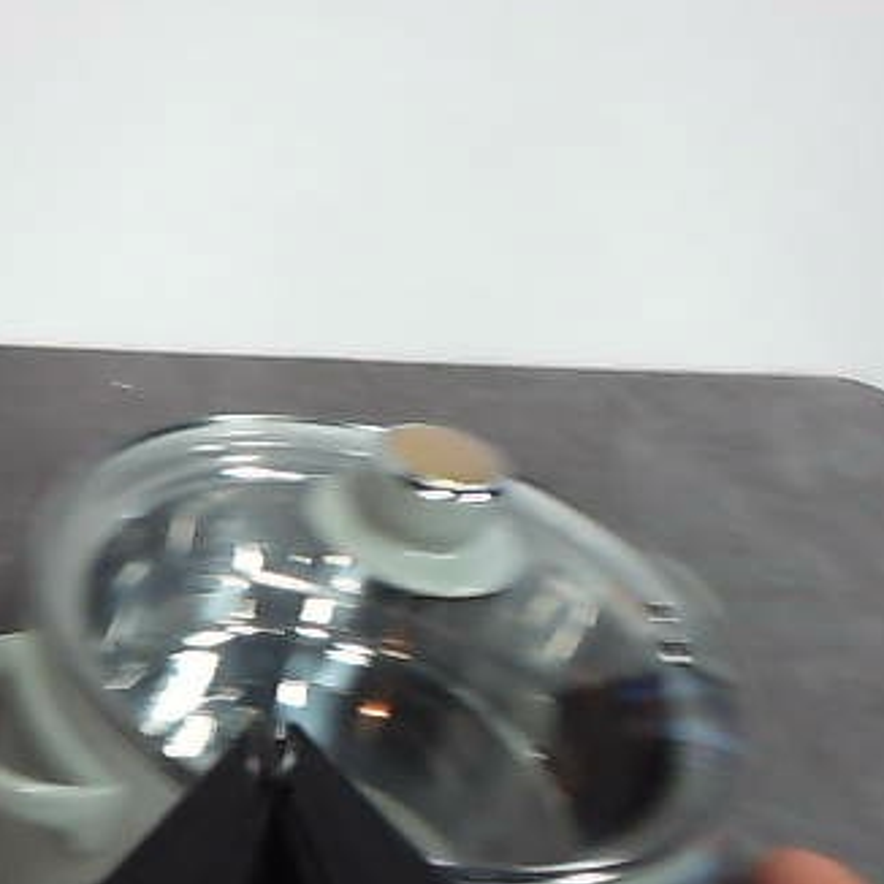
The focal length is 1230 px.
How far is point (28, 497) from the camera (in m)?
0.657
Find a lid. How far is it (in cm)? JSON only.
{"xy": [508, 676], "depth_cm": 49.8}
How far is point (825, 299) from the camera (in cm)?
106.6
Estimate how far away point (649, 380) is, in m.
1.021
